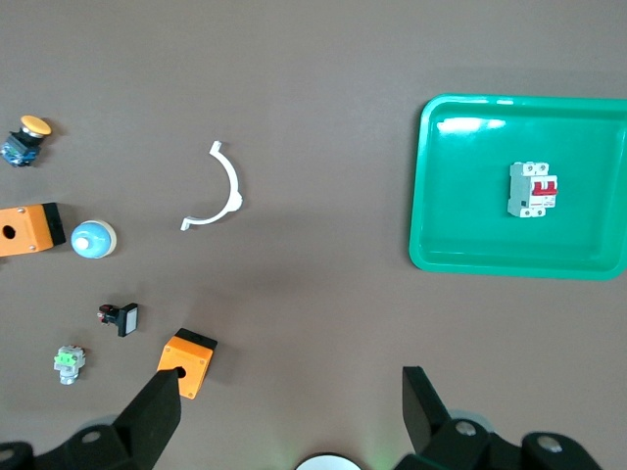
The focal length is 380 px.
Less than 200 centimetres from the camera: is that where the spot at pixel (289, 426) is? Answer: yes
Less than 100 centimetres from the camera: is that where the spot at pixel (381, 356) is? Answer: yes
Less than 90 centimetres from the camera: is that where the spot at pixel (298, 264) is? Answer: yes
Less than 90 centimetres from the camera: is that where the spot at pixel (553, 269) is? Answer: yes
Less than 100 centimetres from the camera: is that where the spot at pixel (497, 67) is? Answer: yes
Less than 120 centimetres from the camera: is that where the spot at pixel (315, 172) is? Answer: yes
